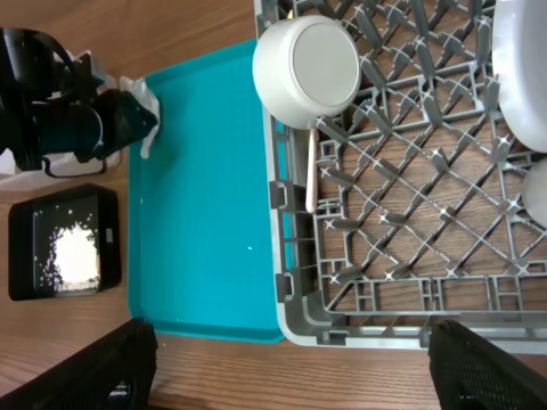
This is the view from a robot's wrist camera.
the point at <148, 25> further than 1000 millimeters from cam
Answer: no
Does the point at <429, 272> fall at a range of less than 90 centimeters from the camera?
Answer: yes
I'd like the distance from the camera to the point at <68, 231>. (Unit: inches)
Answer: It's about 28.0 inches away.
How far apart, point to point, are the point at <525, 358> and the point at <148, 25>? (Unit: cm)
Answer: Close to 72.2 centimeters.
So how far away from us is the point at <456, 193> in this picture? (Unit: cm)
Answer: Approximately 38.0 centimeters.
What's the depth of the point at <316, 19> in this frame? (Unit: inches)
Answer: 14.0 inches or so.
